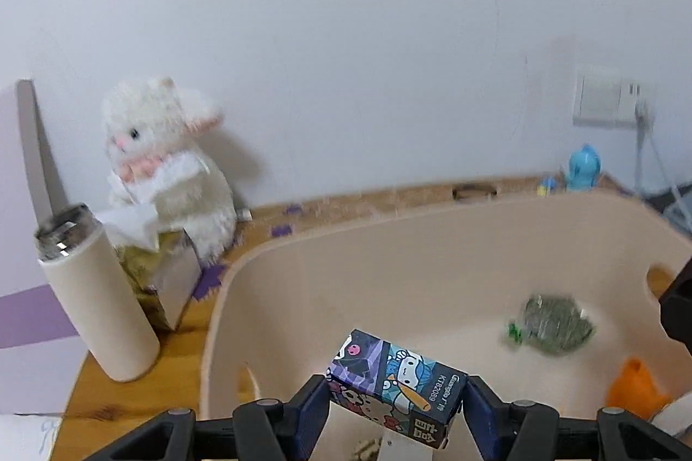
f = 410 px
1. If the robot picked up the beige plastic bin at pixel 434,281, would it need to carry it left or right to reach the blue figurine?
right
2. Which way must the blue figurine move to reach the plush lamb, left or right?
left
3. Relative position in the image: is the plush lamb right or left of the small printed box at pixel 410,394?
left
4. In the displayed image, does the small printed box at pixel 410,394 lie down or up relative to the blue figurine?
down
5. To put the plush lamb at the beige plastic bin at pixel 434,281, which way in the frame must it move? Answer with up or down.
down
